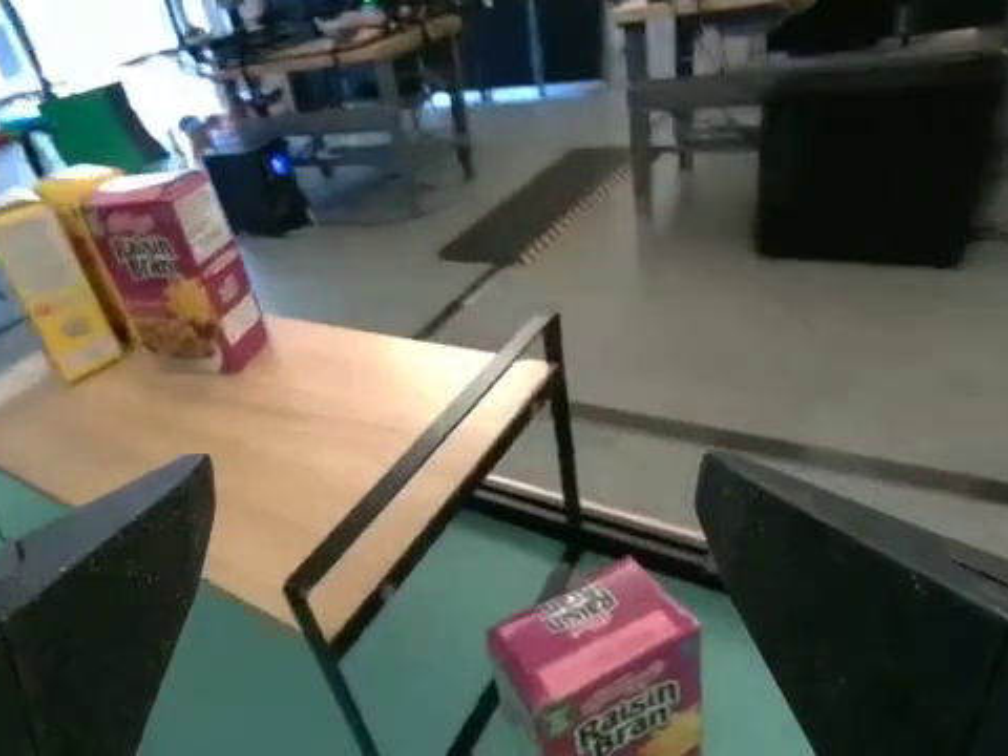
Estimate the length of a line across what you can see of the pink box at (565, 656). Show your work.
Real span: about 8.0 cm
Opposite edges: (490, 656), (700, 656)
Span in pixels = 700 - 490 = 210 px
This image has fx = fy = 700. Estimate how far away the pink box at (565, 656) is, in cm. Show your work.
Depth = focal length * real span / span in pixels = 700 * 8.0 / 210 = 26.7 cm
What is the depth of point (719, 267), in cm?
234.1
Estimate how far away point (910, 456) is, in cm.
149.4
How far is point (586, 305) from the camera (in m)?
2.309
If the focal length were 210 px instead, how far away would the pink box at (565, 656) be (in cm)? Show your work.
Depth = focal length * real span / span in pixels = 210 * 8.0 / 210 = 8.0 cm
